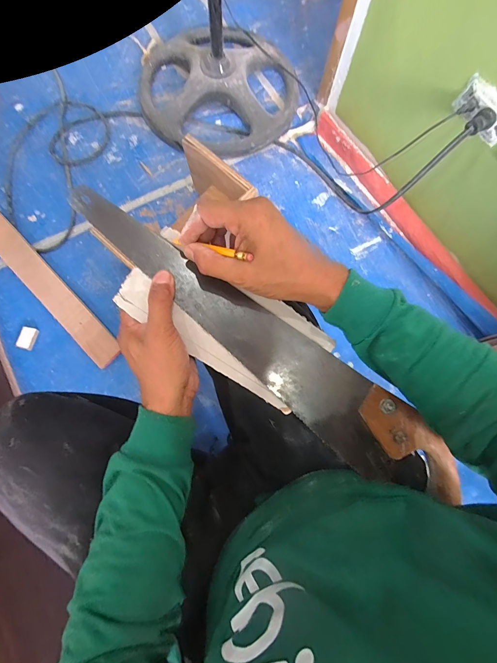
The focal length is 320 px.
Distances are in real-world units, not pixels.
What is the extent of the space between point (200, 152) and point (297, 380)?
0.565 metres

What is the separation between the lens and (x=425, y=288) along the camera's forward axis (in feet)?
2.796

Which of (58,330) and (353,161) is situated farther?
(353,161)

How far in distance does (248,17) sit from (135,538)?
1405mm

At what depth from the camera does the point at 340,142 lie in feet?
2.956

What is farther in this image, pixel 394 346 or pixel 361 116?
pixel 361 116

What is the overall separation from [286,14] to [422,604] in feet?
4.802

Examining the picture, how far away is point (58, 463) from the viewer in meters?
0.336

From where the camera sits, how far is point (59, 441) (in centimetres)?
34.5

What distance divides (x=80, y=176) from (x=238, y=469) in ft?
2.931

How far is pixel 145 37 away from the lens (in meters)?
0.966

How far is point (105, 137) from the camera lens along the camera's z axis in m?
0.901

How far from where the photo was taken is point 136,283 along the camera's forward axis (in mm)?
343

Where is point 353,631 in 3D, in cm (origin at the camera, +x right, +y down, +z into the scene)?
(6.6, 18.8, 20.5)

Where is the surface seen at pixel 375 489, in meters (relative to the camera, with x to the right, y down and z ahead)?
(0.132, 0.164, 0.335)

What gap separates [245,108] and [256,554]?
1.004 m

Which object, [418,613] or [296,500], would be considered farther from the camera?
[296,500]

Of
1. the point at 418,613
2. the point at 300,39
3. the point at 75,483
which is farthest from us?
the point at 300,39

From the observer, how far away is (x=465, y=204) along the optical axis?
758 millimetres

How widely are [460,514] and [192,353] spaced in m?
0.282

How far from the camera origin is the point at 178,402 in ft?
1.069

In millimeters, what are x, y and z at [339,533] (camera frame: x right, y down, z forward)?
(81, 180, 288)

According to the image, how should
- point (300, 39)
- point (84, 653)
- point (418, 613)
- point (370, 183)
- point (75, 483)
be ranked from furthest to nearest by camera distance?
point (300, 39) > point (370, 183) > point (75, 483) > point (84, 653) > point (418, 613)
